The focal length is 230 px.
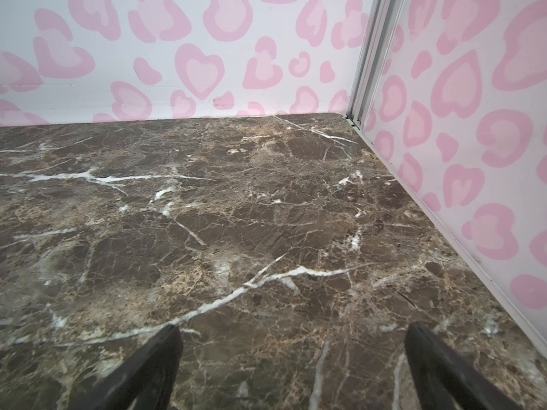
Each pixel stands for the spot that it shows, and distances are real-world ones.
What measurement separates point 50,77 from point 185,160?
9.33 inches

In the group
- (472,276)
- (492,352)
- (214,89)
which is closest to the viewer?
(492,352)

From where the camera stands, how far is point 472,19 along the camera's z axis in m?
0.255

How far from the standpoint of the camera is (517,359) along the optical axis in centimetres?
15.9

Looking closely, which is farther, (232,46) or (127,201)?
(232,46)

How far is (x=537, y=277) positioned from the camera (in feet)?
0.711

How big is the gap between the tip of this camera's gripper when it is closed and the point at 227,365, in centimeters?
9.0

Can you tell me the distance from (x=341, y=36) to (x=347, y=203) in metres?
0.295

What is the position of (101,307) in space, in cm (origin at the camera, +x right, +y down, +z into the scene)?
(-12.9, 7.2, 18.3)

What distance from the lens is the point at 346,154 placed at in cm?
33.5

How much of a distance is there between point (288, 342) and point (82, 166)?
30.3 cm

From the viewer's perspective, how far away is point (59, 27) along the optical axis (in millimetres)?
323

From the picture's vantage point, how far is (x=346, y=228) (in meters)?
0.240

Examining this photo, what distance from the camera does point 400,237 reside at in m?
0.234

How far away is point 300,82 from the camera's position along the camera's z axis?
1.386ft

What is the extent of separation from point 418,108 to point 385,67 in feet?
0.362

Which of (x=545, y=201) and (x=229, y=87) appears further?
(x=229, y=87)

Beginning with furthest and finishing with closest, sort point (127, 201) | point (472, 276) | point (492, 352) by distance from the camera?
1. point (127, 201)
2. point (472, 276)
3. point (492, 352)

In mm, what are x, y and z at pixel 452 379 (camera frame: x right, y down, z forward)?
(54, 50, 65)

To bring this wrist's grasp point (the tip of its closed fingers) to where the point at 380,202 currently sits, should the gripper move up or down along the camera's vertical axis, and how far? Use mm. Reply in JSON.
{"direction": "up", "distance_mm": 54}

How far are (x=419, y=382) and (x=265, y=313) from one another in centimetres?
11.9

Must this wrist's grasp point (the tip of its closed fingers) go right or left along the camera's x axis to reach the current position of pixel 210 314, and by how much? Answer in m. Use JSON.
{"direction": "left", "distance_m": 0.054}

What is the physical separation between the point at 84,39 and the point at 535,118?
548 millimetres

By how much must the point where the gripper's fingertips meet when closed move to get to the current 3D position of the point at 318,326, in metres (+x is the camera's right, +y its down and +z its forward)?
(0.029, 0.037, 0.081)

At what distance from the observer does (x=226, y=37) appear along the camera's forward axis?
36.0 cm

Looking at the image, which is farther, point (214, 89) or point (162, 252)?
point (214, 89)

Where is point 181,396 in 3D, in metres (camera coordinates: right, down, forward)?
(-0.057, 0.112, 0.148)
